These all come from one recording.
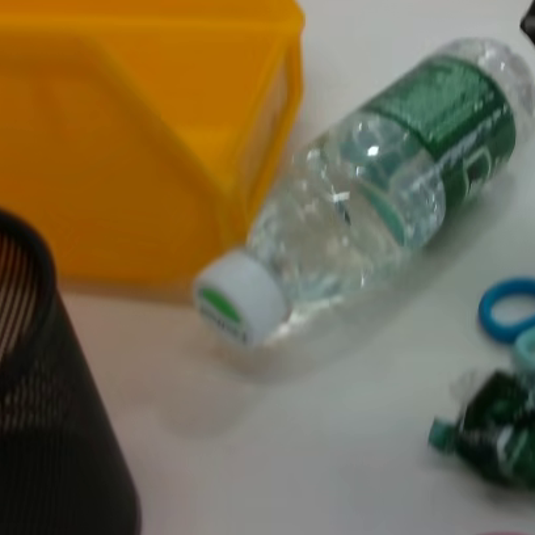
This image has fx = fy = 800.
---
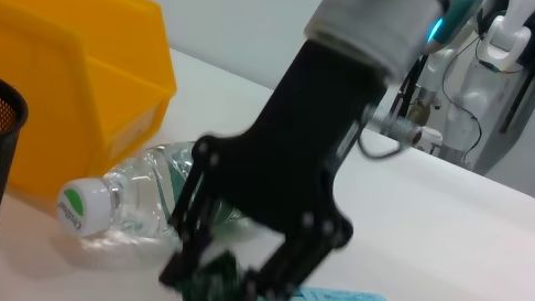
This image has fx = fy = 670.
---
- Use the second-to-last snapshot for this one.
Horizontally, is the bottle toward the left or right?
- right
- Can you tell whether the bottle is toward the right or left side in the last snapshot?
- left
